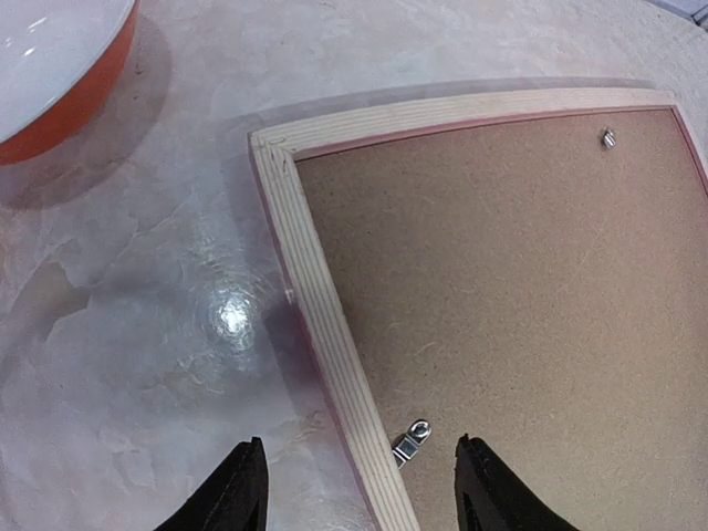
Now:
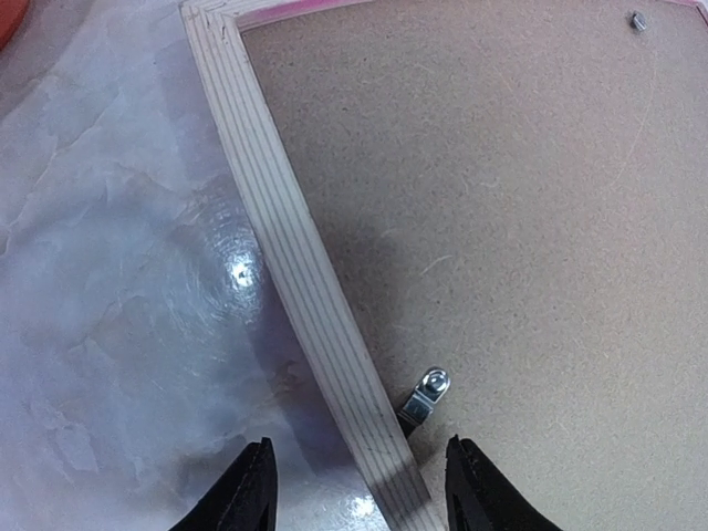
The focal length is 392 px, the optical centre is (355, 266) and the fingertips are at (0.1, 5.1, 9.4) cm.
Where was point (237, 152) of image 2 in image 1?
[295, 265]
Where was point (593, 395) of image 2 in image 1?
[540, 445]
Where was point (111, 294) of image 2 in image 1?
[182, 353]
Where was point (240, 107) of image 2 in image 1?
[297, 229]
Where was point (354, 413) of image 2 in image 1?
[363, 445]
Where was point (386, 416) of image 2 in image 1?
[386, 450]
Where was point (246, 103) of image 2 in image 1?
[301, 228]
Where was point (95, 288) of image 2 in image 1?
[168, 346]
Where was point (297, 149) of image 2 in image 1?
[333, 261]
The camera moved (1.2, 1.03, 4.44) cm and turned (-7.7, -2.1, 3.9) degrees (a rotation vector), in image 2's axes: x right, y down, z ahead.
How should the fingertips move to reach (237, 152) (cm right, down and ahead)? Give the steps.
Same point in image 1: (295, 265)
Lens distortion: too large to triangulate
Depth ≈ 8.9 cm
Right of the camera ≈ -2.8 cm
Down from the camera ≈ -2.8 cm
From the fingertips = (right, down, depth) − fingertips = (-2.8, -2.8, 8.9) − (0.1, 5.1, 9.4) = (-2.9, -7.9, -0.5) cm
Between the fingers? no
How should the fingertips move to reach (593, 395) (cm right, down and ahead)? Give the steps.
Same point in image 1: (540, 445)
Lens distortion: significant, but it mostly cancels in the depth
Without the rotation = (540, 445) rotated by (7.7, 2.1, -3.9) degrees = (558, 375)
Parallax in x = 558 − 593 = -35 px
Pixels from centre = 558 − 355 = 203 px
Depth = (focal length × move right − pixels from centre × move ahead) / parallax = (392 × 1.2 − 203 × 4.44) / (-35) = (470.4 − 901.32) / (-35) = -430.92 / (-35) = 12.3 cm
Right of the camera ≈ 9.0 cm
Down from the camera ≈ 4.9 cm
From the fingertips = (right, down, depth) − fingertips = (9.0, 4.9, 12.3) − (0.1, 5.1, 9.4) = (8.9, -0.2, 2.9) cm
Between the fingers? no
